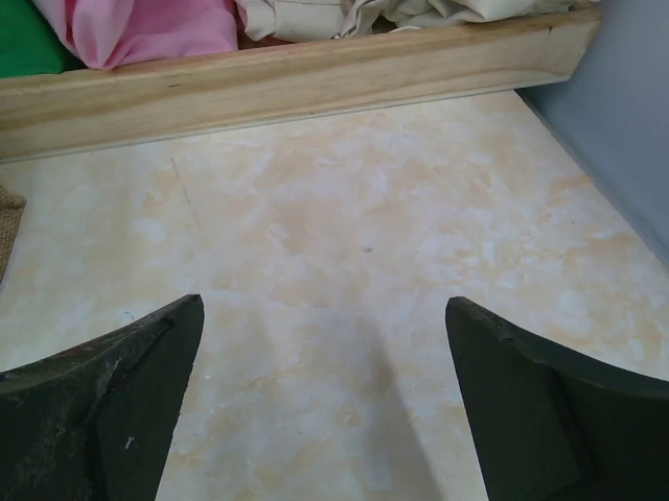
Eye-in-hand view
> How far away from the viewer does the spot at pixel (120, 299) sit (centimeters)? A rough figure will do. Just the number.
22
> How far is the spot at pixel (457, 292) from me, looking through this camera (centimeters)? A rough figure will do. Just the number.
23
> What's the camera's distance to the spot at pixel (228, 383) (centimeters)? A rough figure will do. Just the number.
20
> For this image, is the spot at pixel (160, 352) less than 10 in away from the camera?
yes
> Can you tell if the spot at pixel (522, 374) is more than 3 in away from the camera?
yes
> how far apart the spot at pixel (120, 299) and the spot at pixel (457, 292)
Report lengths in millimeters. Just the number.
187
